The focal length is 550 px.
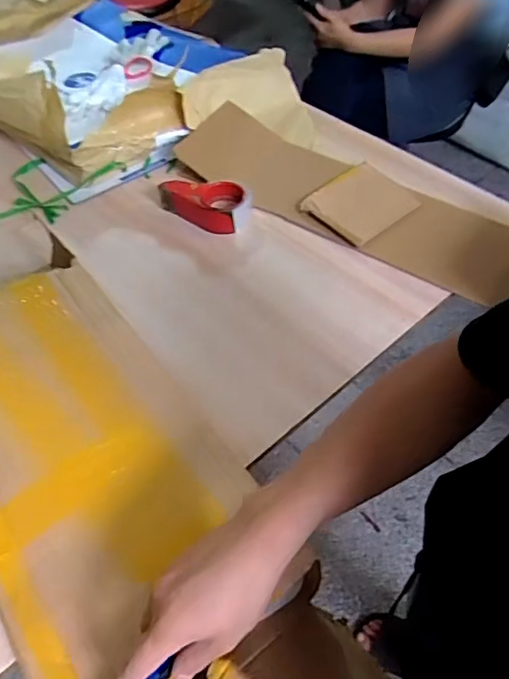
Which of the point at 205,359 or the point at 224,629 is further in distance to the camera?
the point at 205,359

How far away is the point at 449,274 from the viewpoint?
0.96m

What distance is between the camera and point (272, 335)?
85.2 centimetres

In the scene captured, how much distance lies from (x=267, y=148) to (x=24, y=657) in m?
0.95

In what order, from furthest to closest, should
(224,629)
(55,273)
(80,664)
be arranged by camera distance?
(55,273), (80,664), (224,629)

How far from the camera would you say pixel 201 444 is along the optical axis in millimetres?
643

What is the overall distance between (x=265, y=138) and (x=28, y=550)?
0.89 metres

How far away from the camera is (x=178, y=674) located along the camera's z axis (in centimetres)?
41.8

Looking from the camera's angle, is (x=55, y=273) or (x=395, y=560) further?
(x=395, y=560)

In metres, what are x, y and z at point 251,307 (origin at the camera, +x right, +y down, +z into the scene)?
(-0.006, -0.053, 0.891)

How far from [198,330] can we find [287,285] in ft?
0.57

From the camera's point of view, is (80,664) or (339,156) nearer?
(80,664)

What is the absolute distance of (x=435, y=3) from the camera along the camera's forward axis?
1363mm

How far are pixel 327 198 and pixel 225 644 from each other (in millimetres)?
790

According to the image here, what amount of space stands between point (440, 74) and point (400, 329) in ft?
3.42

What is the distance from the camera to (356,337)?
2.734 ft

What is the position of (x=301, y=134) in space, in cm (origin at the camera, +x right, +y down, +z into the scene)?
(9.9, -43.1, 114.7)

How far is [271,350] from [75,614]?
1.464 ft

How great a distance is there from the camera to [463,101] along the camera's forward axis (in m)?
1.62

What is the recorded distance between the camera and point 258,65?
1.22 meters

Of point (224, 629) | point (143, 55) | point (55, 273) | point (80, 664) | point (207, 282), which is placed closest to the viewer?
point (224, 629)

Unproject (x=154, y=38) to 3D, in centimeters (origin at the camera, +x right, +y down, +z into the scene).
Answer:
(-25.0, -75.2, 136.2)

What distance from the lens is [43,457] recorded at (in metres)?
0.61
